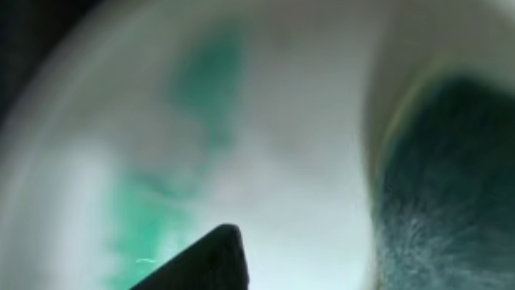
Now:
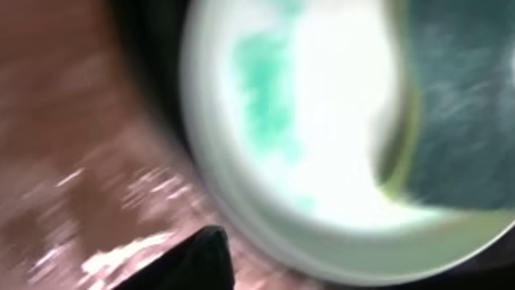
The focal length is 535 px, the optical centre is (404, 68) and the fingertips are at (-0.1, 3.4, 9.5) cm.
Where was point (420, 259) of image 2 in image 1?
out of view
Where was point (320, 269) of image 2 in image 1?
out of view
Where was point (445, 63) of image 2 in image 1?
[432, 276]
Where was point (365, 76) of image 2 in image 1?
[320, 266]
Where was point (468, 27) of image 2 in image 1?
[475, 228]
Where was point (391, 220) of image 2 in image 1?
out of view
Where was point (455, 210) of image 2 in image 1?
out of view
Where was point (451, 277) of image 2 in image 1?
out of view
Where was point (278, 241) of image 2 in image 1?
out of view
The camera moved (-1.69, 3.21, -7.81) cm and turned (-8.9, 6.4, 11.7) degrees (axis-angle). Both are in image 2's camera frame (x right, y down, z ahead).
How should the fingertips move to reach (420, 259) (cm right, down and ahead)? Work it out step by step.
Same point in image 1: out of view, so can't triangulate
Depth ≈ 23.7 cm
Right of the camera = (x - centre x) * depth / focal length = (420 - 404) * 23.7 / 535 = 0.7 cm
Down from the camera = (y - centre y) * depth / focal length = (259 - 68) * 23.7 / 535 = 8.5 cm
From the fingertips = (right, down, depth) - fingertips = (0.7, 8.5, 23.7) - (-0.1, 3.4, 9.5) = (0.8, 5.1, 14.2) cm
Between the fingers? no
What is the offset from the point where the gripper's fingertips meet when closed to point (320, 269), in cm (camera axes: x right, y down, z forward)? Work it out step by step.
Same point in image 1: out of view, so can't triangulate
Depth ≈ 21.4 cm
Right of the camera = (x - centre x) * depth / focal length = (320 - 404) * 21.4 / 535 = -3.4 cm
Down from the camera = (y - centre y) * depth / focal length = (269 - 68) * 21.4 / 535 = 8.0 cm
From the fingertips = (right, down, depth) - fingertips = (-3.4, 8.0, 21.4) - (-0.1, 3.4, 9.5) = (-3.3, 4.6, 11.9) cm
Between the fingers? no
